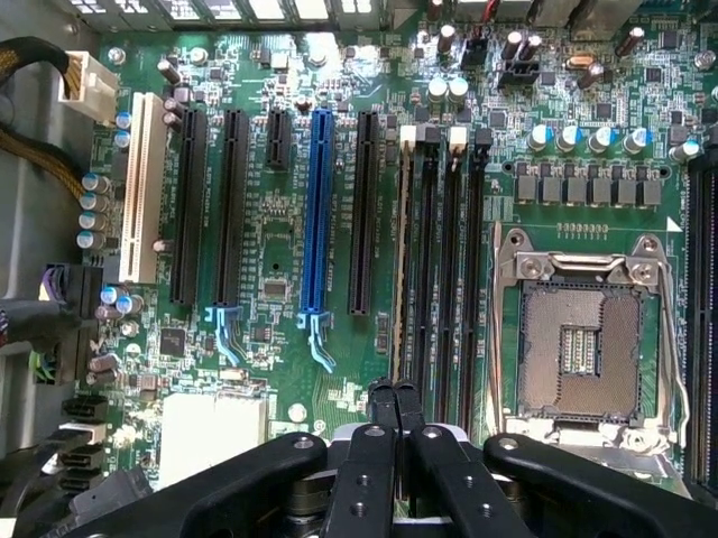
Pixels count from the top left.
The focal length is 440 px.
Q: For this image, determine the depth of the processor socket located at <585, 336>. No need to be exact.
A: Close to 19 centimeters.
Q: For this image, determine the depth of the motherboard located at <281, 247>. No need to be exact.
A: Close to 20 centimeters.
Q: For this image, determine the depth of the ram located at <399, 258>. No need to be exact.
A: Close to 19 centimeters.
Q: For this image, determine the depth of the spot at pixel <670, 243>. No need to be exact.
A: Close to 19 centimeters.
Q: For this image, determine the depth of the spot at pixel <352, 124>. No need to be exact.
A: Close to 20 centimeters.
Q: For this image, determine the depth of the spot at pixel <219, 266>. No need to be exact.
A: Close to 20 centimeters.
